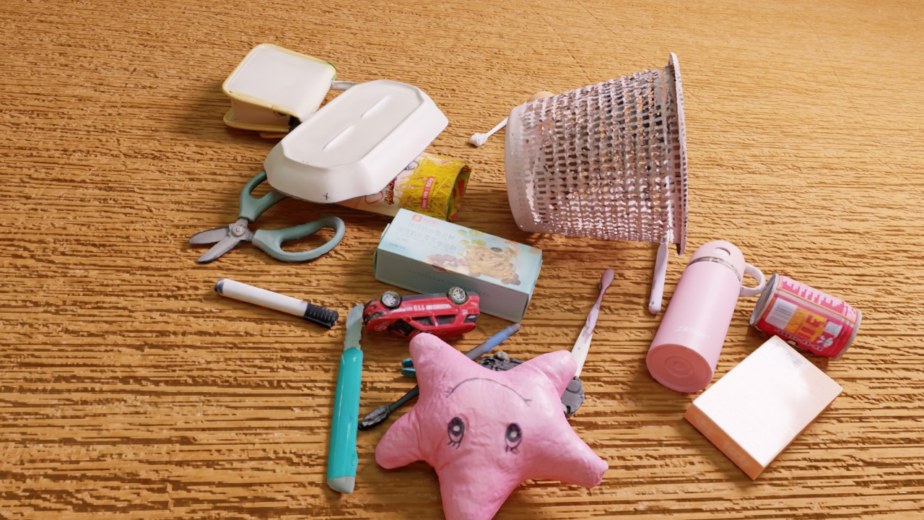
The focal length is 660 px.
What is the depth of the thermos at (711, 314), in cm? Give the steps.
Opposite edges: (739, 249), (662, 385)
True size across the line of sight ~ 16.9 cm
Size in the image = sqrt((739 - 662)**2 + (385 - 249)**2) = 156 px
Distance = focal length * true size / size in the image = 660 * 16.9 / 156 = 71.5 cm
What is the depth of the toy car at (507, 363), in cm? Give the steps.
Opposite edges: (483, 356), (575, 412)
True size across the line of sight ~ 10.3 cm
Size in the image = sqrt((575 - 483)**2 + (412 - 356)**2) = 108 px
Distance = focal length * true size / size in the image = 660 * 10.3 / 108 = 62.9 cm
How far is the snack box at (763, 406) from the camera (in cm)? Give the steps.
Opposite edges: (716, 446), (805, 357)
True size across the line of sight ~ 12.6 cm
Size in the image = sqrt((805 - 716)**2 + (446 - 357)**2) = 126 px
Distance = focal length * true size / size in the image = 660 * 12.6 / 126 = 66.0 cm
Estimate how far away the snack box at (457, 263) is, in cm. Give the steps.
Opposite edges: (379, 240), (534, 287)
True size across the line of sight ~ 17.9 cm
Size in the image = sqrt((534 - 379)**2 + (287 - 240)**2) = 162 px
Distance = focal length * true size / size in the image = 660 * 17.9 / 162 = 72.9 cm
